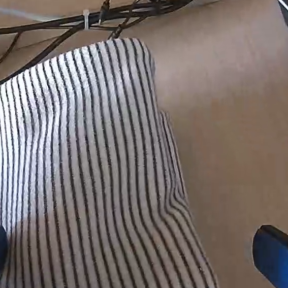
Q: Say whether the surface at (207,236) is located less than 400 millimeters from the camera that shot this.
A: Yes.
Q: Relative to the surface at (170,199), how far back does the surface at (219,7) sit in millimeters? Roughly is fine.
A: Approximately 228 millimeters.
Q: What is the true 3D distance from the surface at (39,24) to the surface at (207,236) in millimeters? Roughly is fine.
A: Approximately 271 millimeters.
Q: Check which of the surface at (287,119) and the surface at (36,170) is farther from the camera.
A: The surface at (287,119).
Q: Where along the depth axis is the surface at (39,24), counting from the camera in millimeters? Roughly is fine.
A: Approximately 357 millimeters.
Q: How much is the distance from the surface at (219,7) to the surface at (170,199) in millimeters? Roughly is fine.
A: Approximately 291 millimeters.
Q: Depth of the surface at (62,211) from the viewer in millimeters? Roughly is fine.
A: Approximately 139 millimeters.
